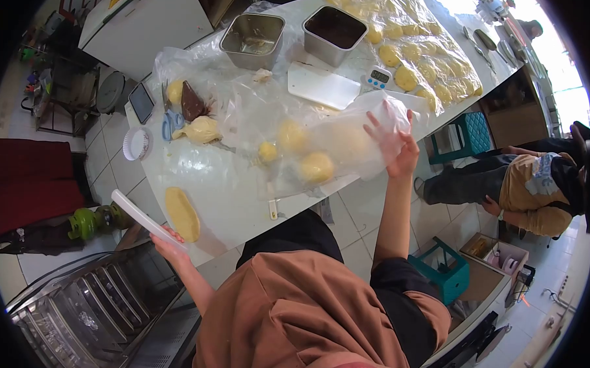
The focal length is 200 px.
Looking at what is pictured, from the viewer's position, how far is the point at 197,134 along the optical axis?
0.443 m

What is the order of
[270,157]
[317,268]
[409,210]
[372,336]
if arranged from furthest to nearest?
[270,157] → [409,210] → [317,268] → [372,336]

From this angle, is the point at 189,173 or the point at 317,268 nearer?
the point at 317,268

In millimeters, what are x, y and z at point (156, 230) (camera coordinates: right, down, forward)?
(-310, 102, 368)

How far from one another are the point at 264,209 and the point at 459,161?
1.697m

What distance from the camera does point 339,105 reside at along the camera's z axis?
44.6cm

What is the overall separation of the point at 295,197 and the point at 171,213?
0.350 m

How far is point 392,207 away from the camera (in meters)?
0.378

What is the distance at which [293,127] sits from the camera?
1.401ft

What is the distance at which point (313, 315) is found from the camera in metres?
0.166

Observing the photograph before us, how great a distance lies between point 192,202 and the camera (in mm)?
493

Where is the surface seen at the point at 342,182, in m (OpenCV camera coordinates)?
(0.119, -0.005, 0.496)

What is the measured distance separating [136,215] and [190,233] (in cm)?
16.9

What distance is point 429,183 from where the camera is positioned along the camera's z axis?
1314 mm

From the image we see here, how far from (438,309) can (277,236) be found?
1.405 feet

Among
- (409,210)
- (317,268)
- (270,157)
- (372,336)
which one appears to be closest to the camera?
(372,336)

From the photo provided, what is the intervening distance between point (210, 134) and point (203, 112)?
6.8cm

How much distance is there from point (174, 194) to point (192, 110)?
0.232 m

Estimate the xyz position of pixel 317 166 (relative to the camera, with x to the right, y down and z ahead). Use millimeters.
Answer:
(49, -37, 435)

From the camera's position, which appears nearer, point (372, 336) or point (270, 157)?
point (372, 336)

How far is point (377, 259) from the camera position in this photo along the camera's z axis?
400mm

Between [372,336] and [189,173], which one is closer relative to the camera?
[372,336]

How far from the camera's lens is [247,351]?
0.144 m
